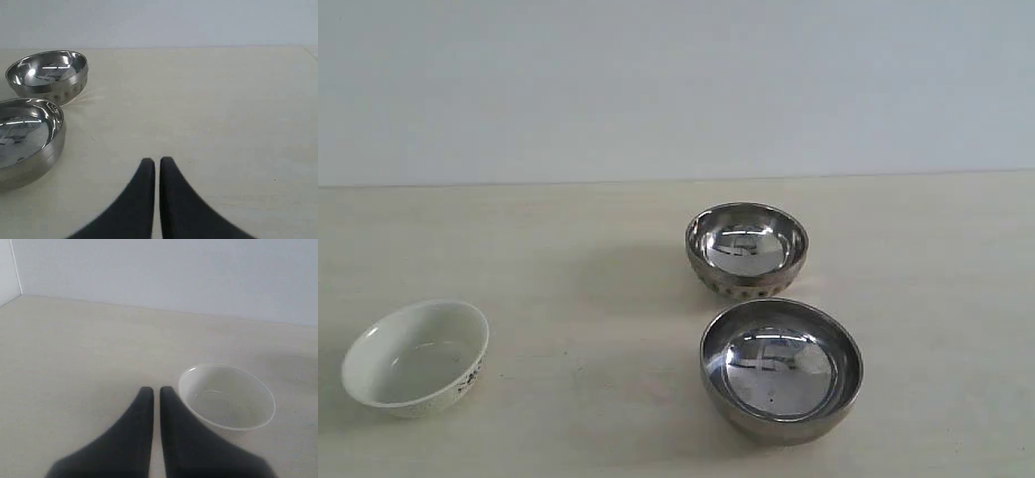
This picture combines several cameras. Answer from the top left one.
how much further does the gripper need to advance to be level with the wider plain steel bowl located at (25, 139)
In centimetres, please. Digits only. -> 20.8
how far is the wider plain steel bowl located at (25, 139) off the gripper centerline, left or right? In centimetres, please. -> left: 18.2
